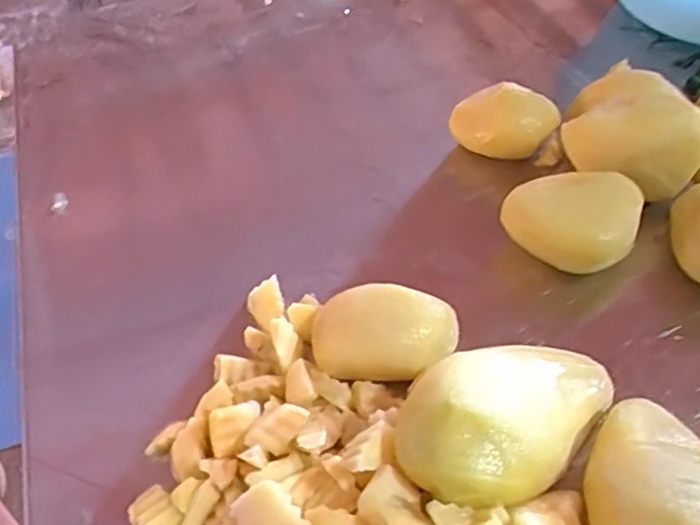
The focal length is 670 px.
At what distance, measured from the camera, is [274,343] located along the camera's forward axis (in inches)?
14.78

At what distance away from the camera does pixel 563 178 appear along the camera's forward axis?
1.392ft

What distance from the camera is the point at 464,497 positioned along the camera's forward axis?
0.28m

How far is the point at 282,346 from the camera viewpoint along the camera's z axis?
1.225 feet

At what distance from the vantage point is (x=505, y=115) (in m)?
0.46

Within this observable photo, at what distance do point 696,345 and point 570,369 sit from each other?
0.09 m

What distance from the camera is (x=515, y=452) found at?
0.29m

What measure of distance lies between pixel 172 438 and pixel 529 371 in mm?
189

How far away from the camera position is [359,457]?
0.994 ft

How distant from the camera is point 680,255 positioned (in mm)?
394

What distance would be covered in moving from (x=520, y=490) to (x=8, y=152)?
5.932 feet

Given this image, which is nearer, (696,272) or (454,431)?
(454,431)

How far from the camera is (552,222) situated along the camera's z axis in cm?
39.5

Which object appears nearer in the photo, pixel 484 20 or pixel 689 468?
pixel 689 468

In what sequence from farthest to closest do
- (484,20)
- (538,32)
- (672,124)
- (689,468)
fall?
1. (484,20)
2. (538,32)
3. (672,124)
4. (689,468)

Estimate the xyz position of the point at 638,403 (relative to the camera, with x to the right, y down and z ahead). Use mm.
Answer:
(140, 69, 326)

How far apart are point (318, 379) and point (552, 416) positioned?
125mm

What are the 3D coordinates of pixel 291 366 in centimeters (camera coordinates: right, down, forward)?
(-3.2, 5.8, 37.3)

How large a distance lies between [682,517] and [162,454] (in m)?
0.25

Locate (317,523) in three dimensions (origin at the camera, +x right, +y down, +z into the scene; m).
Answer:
(-0.014, 0.114, 0.291)

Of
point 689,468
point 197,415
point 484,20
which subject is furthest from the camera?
point 484,20

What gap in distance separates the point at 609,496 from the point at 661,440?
41 millimetres

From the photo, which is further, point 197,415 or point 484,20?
point 484,20
